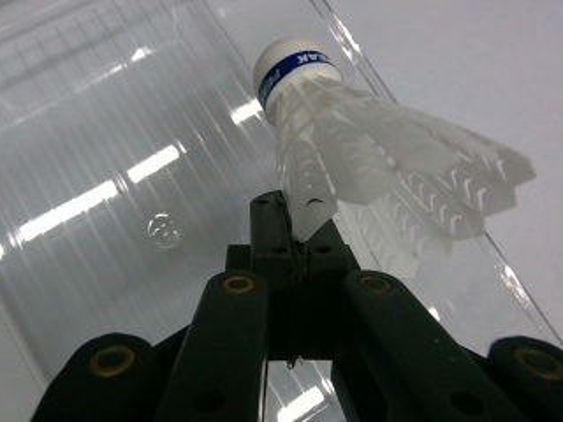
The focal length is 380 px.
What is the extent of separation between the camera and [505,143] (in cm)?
20.9

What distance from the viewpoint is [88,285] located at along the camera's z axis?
163 mm

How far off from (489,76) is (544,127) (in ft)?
0.129

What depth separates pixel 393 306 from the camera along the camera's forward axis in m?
0.070

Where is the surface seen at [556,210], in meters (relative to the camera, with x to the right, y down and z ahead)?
(0.140, 0.000, 0.207)

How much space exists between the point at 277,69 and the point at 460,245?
0.464 feet

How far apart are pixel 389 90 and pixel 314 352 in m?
0.158

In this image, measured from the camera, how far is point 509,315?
0.632ft

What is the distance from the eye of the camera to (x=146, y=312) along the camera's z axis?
0.165 metres

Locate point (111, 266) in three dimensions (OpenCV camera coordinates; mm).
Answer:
(-76, 25, 166)

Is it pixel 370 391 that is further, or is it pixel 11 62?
pixel 11 62

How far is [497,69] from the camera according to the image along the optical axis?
0.216 m

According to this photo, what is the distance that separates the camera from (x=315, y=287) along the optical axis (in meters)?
0.082

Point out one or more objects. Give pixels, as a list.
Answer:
- white shuttlecock [368,150]

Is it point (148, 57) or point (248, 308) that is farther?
point (148, 57)

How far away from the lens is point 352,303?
0.072 m

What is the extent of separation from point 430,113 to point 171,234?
14.5 centimetres
